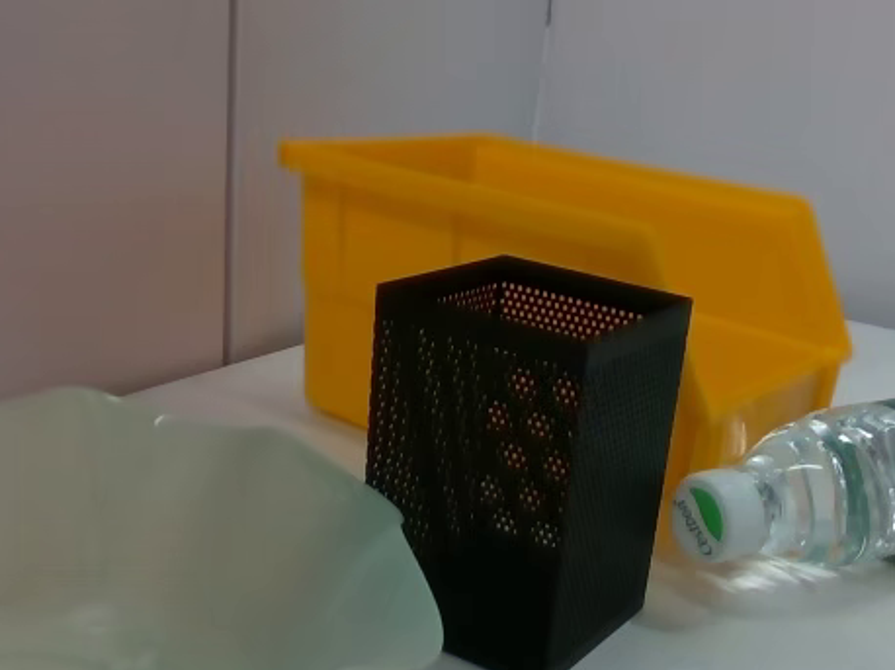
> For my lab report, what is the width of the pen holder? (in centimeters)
9.7 centimetres
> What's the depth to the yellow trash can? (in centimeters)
46.4 centimetres
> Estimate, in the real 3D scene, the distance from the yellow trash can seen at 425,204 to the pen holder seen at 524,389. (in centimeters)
16.6 centimetres
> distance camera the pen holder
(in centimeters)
32.5 centimetres
